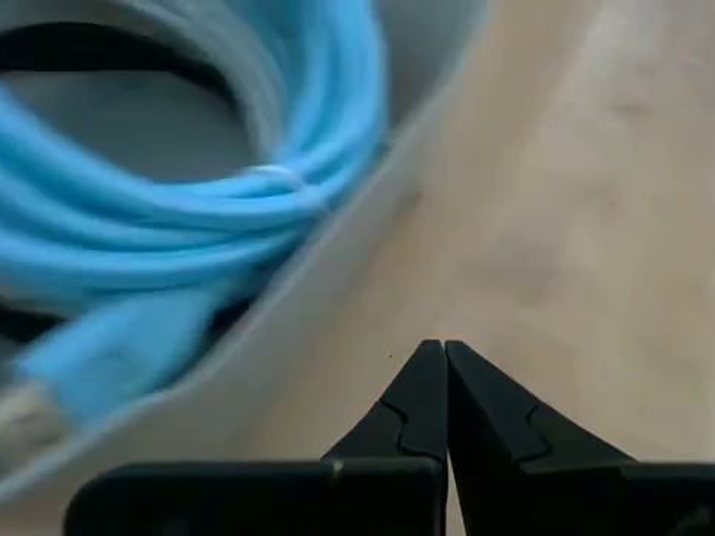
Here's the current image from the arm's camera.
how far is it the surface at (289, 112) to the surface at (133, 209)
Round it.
2 in

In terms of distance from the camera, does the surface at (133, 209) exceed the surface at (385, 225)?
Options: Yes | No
No

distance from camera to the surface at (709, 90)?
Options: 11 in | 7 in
11 in

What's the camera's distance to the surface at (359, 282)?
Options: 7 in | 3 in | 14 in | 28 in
7 in

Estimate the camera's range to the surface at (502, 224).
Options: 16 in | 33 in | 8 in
8 in

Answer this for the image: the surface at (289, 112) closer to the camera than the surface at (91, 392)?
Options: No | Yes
No

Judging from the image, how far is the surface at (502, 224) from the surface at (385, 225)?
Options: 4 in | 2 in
2 in

